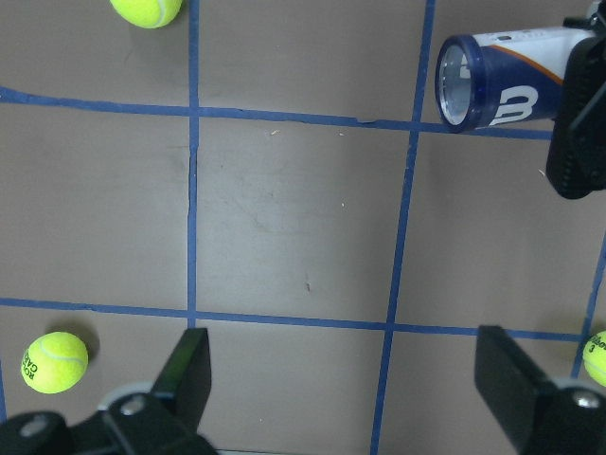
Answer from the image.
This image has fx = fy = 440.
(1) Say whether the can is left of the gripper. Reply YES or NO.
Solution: NO
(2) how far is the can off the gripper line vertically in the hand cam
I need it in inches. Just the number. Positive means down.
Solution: -4.1
